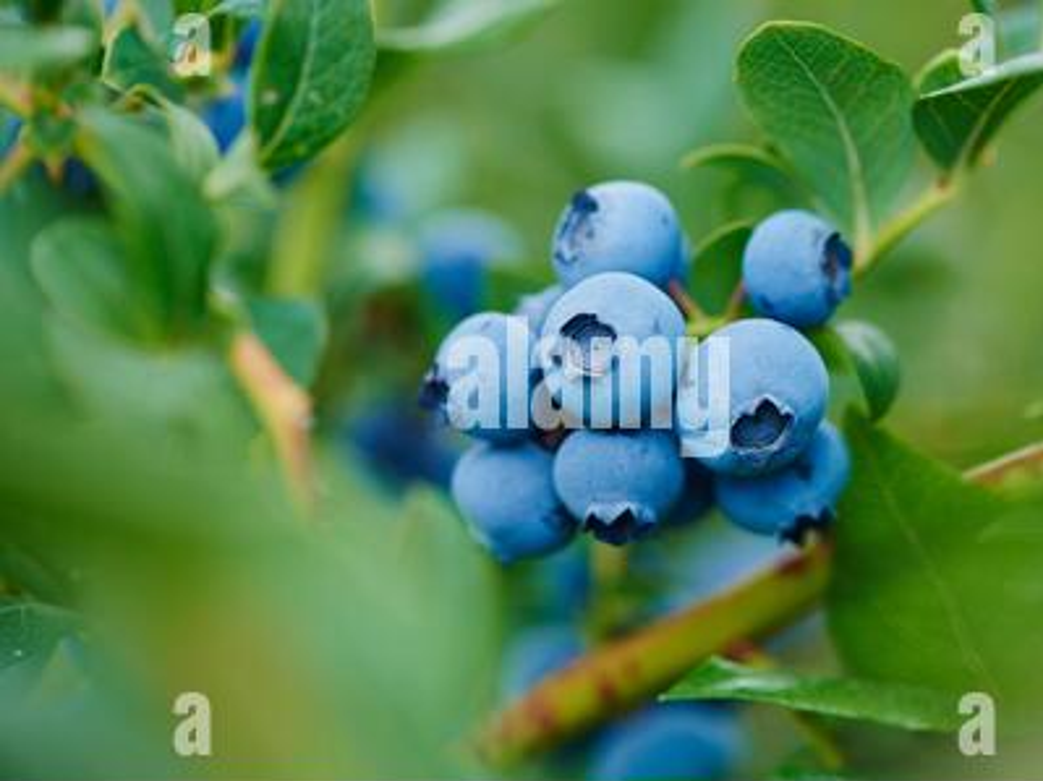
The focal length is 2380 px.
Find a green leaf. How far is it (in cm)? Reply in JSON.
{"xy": [822, 696], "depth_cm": 24.1}
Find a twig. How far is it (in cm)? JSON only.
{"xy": [278, 411], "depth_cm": 28.4}
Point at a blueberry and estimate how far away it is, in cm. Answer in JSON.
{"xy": [612, 353], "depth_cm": 22.5}
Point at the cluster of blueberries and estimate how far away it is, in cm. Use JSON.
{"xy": [646, 414], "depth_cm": 23.1}
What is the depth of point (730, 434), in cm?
22.9
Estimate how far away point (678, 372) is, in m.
0.231
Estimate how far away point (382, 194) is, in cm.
36.5
